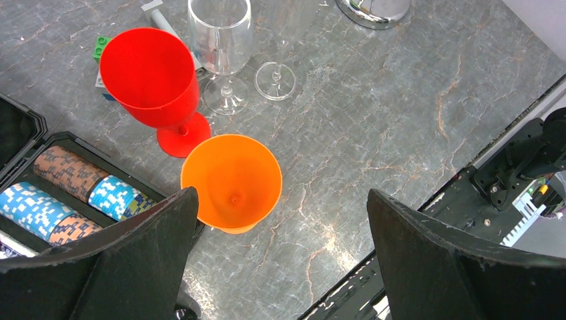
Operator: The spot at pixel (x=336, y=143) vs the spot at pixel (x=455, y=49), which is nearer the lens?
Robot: The spot at pixel (x=336, y=143)
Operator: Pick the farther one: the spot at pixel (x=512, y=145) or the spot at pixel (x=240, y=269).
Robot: The spot at pixel (x=512, y=145)
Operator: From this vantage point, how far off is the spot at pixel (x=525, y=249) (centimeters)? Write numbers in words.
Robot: Forty-five centimetres
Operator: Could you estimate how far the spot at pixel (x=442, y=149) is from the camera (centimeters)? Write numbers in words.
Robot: Forty-seven centimetres
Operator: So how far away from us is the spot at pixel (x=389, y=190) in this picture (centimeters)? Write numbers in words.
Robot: Forty-four centimetres
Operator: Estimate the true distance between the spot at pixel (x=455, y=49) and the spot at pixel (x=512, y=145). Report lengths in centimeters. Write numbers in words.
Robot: Twenty-one centimetres
